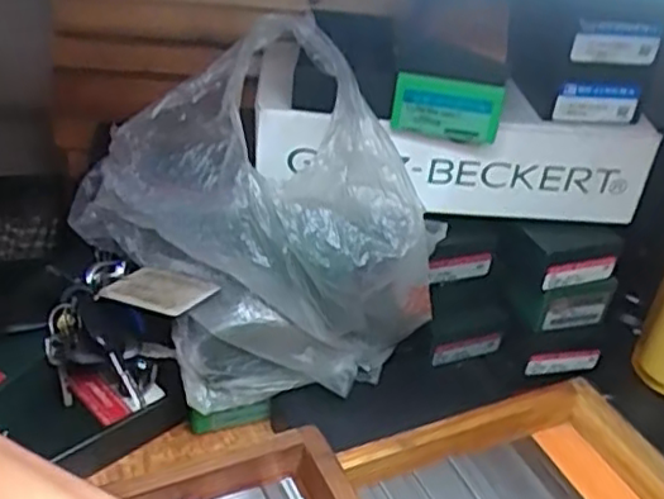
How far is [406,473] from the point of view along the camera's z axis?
18.47 inches

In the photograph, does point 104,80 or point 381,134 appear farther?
point 104,80

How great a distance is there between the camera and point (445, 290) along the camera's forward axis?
1.669 feet

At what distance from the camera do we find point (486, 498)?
0.46m

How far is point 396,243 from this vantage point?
1.355 feet

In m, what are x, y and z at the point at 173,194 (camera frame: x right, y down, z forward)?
(-0.087, -0.030, 0.416)

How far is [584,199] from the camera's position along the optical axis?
1.598ft

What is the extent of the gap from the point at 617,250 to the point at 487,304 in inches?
3.56

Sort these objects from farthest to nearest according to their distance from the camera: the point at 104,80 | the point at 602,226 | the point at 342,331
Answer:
the point at 104,80
the point at 602,226
the point at 342,331

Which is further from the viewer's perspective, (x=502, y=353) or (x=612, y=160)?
(x=502, y=353)

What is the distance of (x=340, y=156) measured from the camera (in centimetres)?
39.8

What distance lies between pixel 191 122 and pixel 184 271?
0.09m

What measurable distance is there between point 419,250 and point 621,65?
16.3 cm

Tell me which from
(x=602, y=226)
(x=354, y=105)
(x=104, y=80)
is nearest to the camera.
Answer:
(x=354, y=105)

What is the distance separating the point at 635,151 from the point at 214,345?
28.2cm

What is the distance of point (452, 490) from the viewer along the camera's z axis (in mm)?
463

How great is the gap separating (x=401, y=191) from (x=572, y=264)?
0.14 meters

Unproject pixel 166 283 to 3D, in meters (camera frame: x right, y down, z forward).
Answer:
(-0.099, 0.020, 0.455)

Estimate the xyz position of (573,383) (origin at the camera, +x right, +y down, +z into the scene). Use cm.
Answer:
(16.0, 8.8, 50.9)

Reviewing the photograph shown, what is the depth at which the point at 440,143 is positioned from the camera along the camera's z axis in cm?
45.5

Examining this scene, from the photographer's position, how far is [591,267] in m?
0.49

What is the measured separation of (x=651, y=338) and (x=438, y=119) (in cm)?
23.3

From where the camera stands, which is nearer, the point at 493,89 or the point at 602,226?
the point at 493,89
